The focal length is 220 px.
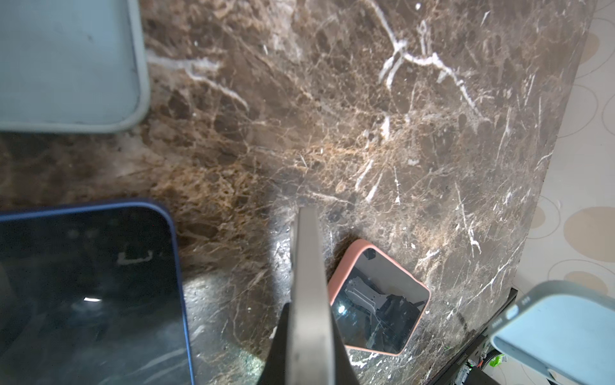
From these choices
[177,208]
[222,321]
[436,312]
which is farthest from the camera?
[436,312]

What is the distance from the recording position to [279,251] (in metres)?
0.127

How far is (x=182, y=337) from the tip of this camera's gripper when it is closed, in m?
0.056

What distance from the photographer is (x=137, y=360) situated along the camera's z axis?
0.092 meters

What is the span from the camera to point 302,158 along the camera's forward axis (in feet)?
0.400

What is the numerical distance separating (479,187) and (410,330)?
0.601 feet

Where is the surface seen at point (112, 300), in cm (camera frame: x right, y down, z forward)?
(-7.2, 3.8, 8.1)

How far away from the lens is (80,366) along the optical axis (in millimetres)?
82

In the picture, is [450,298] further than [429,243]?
Yes

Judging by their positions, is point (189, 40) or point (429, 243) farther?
point (429, 243)

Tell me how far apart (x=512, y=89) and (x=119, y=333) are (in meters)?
0.406

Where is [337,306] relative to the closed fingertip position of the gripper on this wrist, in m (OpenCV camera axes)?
(0.024, 0.024, 0.056)

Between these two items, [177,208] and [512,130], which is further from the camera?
[512,130]

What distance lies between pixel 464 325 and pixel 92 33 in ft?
1.713

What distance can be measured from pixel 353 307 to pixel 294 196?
0.096 metres

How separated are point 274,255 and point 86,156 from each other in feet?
0.297

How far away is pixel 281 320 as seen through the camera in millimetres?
81

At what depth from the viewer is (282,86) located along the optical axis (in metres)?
0.107

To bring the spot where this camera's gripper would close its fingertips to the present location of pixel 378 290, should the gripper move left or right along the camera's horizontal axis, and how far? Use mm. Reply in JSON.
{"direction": "right", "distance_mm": 61}

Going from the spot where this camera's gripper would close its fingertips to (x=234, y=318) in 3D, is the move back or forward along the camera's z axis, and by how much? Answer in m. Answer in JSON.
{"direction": "forward", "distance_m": 0.027}

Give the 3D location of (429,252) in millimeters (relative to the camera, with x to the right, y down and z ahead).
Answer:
(136, 61, 234)

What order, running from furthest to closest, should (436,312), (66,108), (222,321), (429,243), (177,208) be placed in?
(436,312), (429,243), (222,321), (177,208), (66,108)

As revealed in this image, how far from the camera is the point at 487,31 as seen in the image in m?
0.199

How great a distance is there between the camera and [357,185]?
0.151m

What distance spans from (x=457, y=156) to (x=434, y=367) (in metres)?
0.308

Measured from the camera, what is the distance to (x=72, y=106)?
0.070 metres

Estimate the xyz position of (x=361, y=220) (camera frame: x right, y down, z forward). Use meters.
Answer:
(0.043, 0.020, 0.161)
